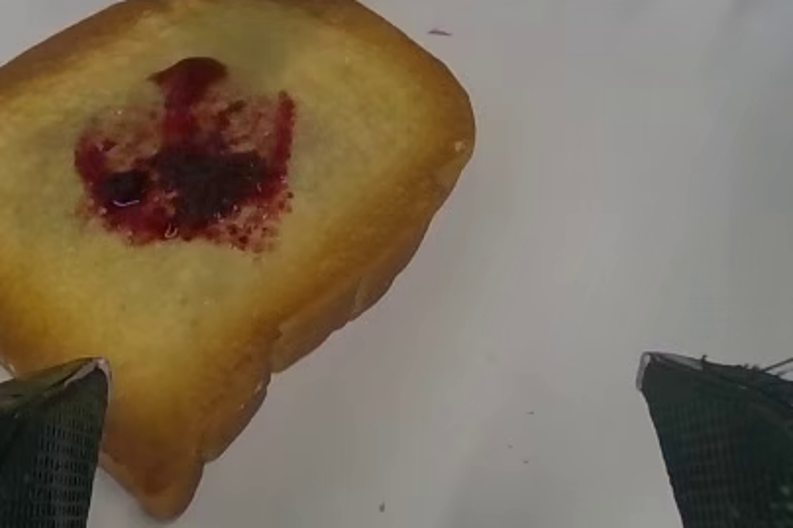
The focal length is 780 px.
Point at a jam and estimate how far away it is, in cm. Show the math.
Pixel: (181, 165)
Endpoints: (77, 144), (289, 158)
Apparent span = sqrt((289 - 77)**2 + (158 - 144)**2) = 212 px
Real span ~ 5.0 cm
Depth = focal length * real span / apparent span = 780 * 5.0 / 212 = 18.4 cm
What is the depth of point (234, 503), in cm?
15.8
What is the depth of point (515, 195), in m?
0.208
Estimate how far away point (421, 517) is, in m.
0.158
